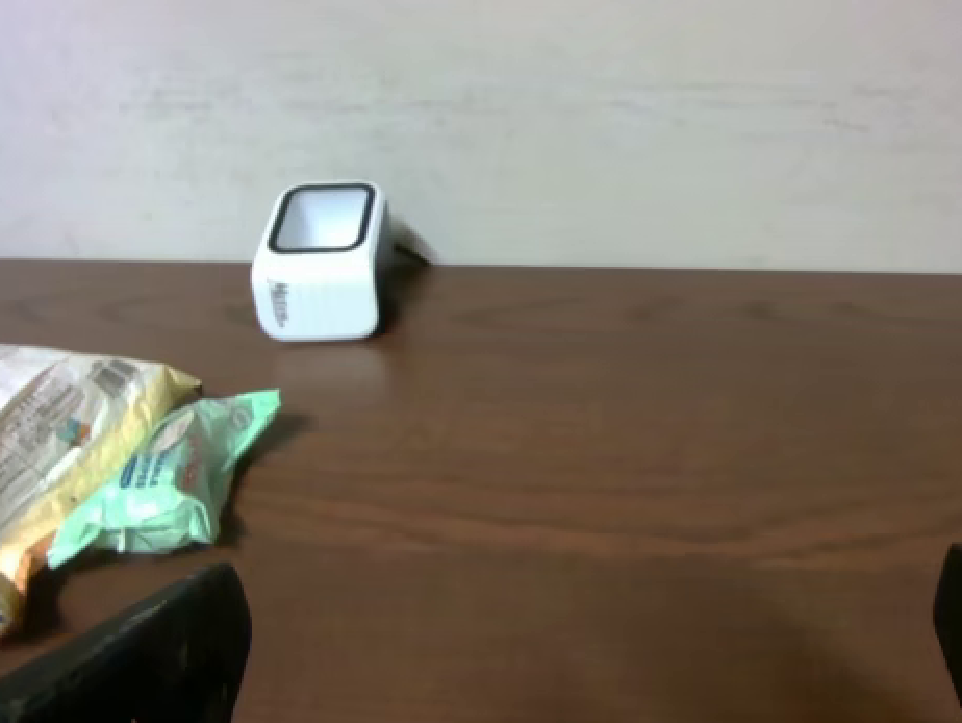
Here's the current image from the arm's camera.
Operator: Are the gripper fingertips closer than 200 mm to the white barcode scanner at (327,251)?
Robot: no
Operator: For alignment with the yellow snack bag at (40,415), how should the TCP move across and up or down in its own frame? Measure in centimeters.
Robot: The sideways and vertical offset from the gripper's axis to the yellow snack bag at (40,415) is 26.9 cm left and 8.6 cm down.
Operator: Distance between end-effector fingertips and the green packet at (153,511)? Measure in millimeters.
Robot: 286 mm from the fingertips.
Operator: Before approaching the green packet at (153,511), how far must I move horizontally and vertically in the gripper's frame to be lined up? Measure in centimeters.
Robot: The alignment correction needed for the green packet at (153,511) in the end effector's frame is 19.4 cm left and 11.2 cm down.
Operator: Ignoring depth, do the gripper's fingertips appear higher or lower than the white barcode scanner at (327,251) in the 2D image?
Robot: In the 2D image, the gripper's fingertips appear lower than the white barcode scanner at (327,251).
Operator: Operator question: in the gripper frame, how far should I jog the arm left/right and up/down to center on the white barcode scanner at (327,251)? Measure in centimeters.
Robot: The gripper should go 18.1 cm left and 4.9 cm down.
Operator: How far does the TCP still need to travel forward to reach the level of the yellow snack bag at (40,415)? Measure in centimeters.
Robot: Approximately 22.0 cm.
